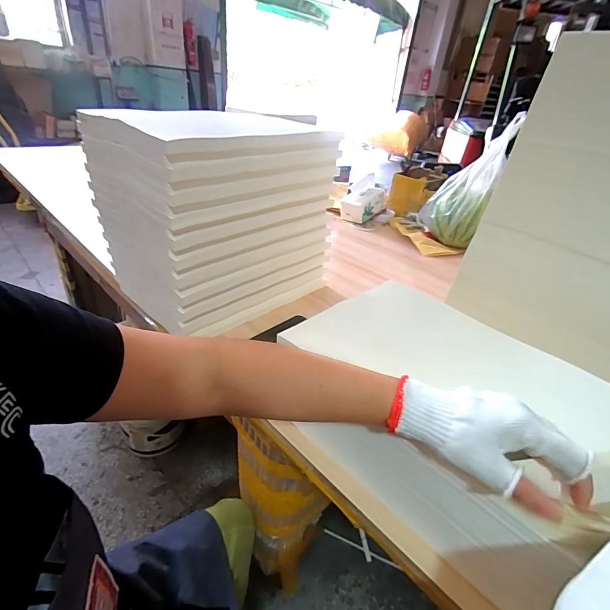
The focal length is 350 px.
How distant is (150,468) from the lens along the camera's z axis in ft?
4.19

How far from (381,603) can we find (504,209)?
1.10 metres

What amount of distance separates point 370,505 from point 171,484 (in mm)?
1069

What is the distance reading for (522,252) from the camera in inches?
22.25

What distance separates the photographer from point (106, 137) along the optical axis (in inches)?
20.67

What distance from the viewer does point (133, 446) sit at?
49.94 inches

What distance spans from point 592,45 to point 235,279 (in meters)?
0.58

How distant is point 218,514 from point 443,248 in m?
0.94

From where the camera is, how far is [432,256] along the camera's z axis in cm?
107.2

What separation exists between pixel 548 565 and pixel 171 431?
120.2cm

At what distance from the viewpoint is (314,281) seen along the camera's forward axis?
0.81 meters

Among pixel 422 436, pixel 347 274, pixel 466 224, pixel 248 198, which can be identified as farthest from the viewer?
pixel 466 224

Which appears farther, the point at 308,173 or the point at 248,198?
the point at 308,173

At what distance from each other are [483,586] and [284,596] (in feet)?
2.86

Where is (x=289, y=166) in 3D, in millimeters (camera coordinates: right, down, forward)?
(-26, -236, 601)

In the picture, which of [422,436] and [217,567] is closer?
[422,436]

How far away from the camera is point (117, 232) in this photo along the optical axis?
62.2cm

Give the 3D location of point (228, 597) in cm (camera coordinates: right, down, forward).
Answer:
(-12.3, 46.6, 56.2)

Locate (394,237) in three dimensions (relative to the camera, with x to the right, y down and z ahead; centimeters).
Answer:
(29.6, -22.3, 116.1)

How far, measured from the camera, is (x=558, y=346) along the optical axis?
0.58 meters

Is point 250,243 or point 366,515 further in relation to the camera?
point 250,243

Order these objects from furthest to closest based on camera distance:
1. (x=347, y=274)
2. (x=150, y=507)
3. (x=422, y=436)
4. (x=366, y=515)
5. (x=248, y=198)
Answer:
(x=150, y=507)
(x=347, y=274)
(x=248, y=198)
(x=366, y=515)
(x=422, y=436)

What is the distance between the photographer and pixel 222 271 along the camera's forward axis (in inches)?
23.43
